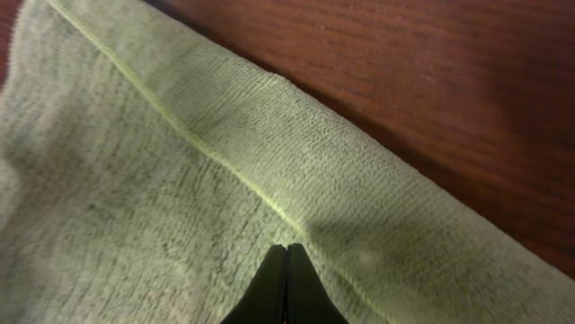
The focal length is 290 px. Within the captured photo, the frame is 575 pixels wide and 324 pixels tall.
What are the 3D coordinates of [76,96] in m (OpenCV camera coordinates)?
(-0.115, -0.035, 0.160)

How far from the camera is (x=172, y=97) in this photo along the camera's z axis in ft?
0.470

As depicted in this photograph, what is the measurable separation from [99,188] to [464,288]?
16.7 centimetres

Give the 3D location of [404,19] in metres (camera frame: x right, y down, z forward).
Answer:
(0.055, -0.065, 0.134)

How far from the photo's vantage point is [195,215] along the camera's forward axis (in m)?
0.132

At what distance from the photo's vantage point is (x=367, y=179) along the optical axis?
11.5cm

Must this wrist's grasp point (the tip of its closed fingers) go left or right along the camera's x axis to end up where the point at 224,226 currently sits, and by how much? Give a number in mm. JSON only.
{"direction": "left", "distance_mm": 27}

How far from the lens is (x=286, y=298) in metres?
0.066

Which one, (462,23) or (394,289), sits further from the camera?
(462,23)

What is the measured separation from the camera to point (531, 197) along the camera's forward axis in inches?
4.37

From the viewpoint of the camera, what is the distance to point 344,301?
0.112 meters

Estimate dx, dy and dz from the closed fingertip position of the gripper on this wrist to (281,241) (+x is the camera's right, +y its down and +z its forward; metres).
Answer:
(-0.001, -0.001, 0.027)

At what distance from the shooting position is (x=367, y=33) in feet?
0.448

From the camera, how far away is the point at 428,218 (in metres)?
0.108

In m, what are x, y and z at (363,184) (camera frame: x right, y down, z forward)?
(0.031, 0.009, 0.115)

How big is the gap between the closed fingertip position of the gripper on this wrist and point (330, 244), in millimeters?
27

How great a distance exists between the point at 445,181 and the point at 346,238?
4.7 cm

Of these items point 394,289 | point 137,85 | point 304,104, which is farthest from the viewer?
point 137,85

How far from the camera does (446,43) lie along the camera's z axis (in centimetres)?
12.8

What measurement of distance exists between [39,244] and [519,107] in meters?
0.233

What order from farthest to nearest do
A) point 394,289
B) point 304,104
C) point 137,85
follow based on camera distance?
point 137,85 → point 304,104 → point 394,289

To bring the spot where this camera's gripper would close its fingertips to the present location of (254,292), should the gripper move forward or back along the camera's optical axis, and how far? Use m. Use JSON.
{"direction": "back", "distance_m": 0.032}

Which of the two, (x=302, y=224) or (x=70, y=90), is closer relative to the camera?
(x=302, y=224)

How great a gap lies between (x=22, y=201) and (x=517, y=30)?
253 mm

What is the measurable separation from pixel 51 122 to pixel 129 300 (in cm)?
10.6

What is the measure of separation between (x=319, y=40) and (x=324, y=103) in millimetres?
33

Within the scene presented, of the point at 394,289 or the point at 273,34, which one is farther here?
the point at 273,34
